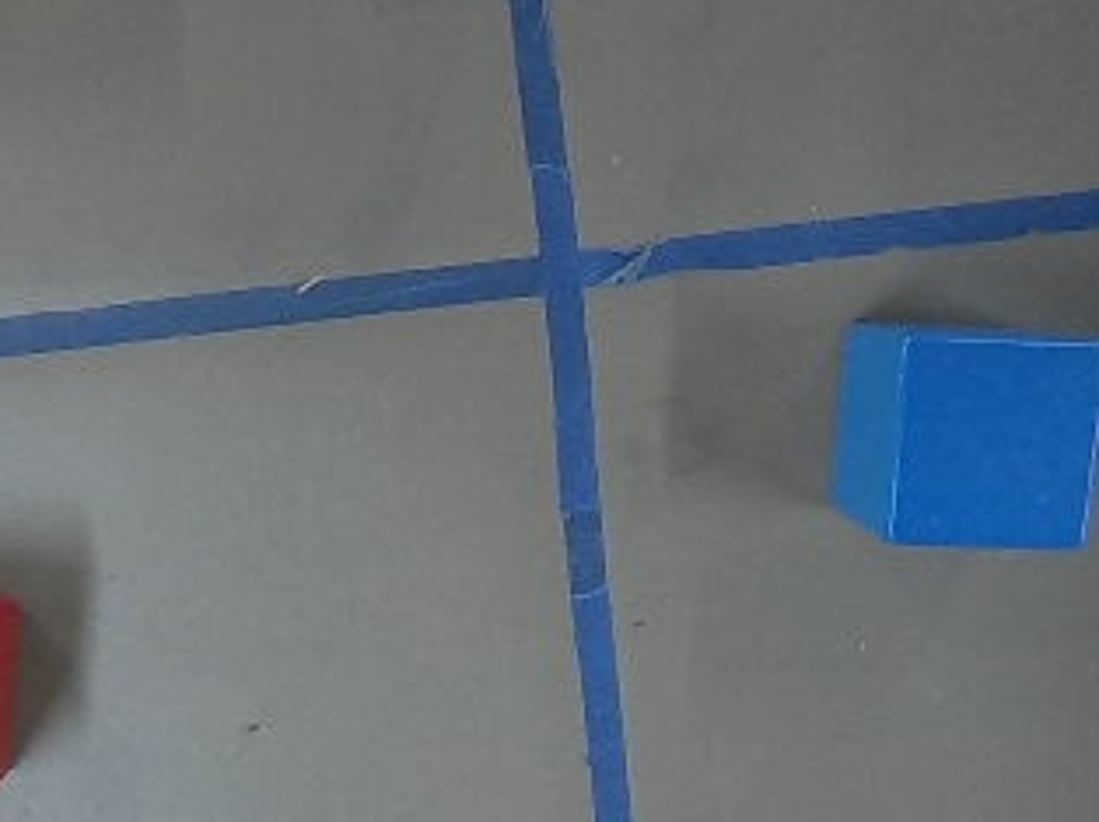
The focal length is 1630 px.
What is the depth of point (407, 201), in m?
0.406
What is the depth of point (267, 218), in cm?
40.5
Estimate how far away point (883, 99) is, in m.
0.406
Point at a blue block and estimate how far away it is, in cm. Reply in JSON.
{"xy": [967, 428], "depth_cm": 37.4}
